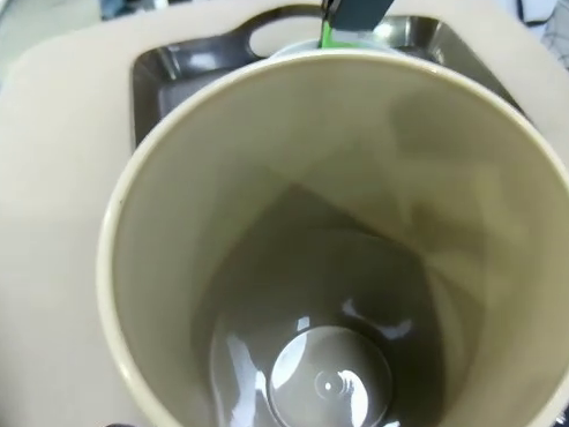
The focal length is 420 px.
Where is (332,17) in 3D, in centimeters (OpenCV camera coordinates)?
(2.6, -11.1, 21.8)

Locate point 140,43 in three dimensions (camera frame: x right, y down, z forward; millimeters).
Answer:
(-146, -172, 382)

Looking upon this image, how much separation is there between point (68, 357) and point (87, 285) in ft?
0.15

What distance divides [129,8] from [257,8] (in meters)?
2.11

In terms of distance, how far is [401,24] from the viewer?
37.8cm

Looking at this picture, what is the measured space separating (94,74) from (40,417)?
0.30 m

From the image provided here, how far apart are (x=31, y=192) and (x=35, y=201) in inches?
0.42

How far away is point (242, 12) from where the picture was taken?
1.371ft

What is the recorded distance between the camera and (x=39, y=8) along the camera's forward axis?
2281 millimetres

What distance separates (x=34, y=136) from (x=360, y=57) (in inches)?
12.07

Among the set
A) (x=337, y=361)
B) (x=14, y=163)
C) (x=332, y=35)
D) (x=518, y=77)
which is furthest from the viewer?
(x=518, y=77)

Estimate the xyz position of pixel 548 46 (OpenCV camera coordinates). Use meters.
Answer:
(1.543, -1.027, 2.000)

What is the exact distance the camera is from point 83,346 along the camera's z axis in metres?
0.21

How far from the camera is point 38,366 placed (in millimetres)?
202

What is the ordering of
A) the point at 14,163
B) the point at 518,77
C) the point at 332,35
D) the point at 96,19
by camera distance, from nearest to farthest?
the point at 332,35 → the point at 14,163 → the point at 518,77 → the point at 96,19

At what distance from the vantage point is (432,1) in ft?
1.49

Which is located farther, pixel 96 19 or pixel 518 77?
pixel 96 19

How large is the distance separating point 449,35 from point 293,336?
1.094ft

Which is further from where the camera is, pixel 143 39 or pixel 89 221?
pixel 143 39

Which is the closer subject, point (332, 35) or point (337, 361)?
point (337, 361)

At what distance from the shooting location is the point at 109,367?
0.20m

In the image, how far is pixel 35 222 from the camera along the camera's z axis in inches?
10.14

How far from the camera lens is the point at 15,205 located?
0.27 metres
